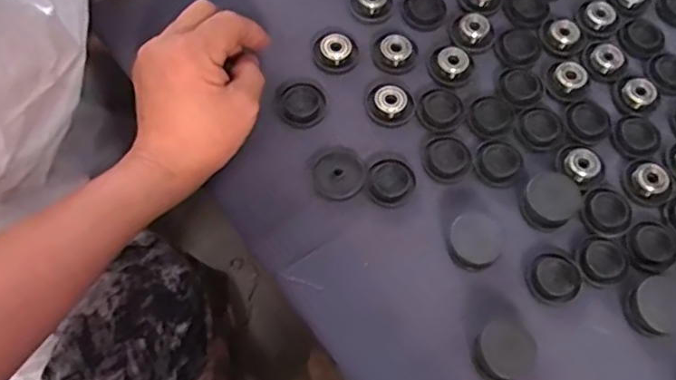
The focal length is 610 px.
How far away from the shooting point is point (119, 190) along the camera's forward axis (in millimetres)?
350

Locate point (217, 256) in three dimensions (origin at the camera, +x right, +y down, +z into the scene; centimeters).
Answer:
(-17.1, 9.5, 86.4)

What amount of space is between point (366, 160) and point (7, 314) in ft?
0.74

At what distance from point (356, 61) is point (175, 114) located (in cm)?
13.8

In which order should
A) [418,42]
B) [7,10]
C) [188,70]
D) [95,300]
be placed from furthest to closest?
[418,42] → [95,300] → [188,70] → [7,10]

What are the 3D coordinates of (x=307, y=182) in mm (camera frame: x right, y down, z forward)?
(-20, -5, 396)

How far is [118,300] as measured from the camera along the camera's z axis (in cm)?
40.5

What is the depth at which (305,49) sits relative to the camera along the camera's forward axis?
0.44 m

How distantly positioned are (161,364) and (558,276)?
0.27 metres

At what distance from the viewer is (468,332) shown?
0.36 meters

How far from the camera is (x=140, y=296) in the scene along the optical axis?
40.9 centimetres

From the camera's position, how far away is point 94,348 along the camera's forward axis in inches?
15.74

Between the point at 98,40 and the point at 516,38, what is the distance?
32.5 centimetres

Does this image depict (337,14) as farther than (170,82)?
Yes

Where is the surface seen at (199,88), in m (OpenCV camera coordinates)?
(-0.083, -0.060, 0.365)

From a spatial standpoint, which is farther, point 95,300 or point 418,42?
point 418,42

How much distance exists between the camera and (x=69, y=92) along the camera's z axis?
0.40 metres

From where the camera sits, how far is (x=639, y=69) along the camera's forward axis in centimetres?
44.3

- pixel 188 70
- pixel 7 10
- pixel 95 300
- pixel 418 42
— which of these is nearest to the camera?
pixel 7 10

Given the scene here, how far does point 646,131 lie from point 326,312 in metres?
0.25

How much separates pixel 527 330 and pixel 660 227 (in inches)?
4.73

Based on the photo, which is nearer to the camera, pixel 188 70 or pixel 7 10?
pixel 7 10

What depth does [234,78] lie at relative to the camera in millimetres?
387
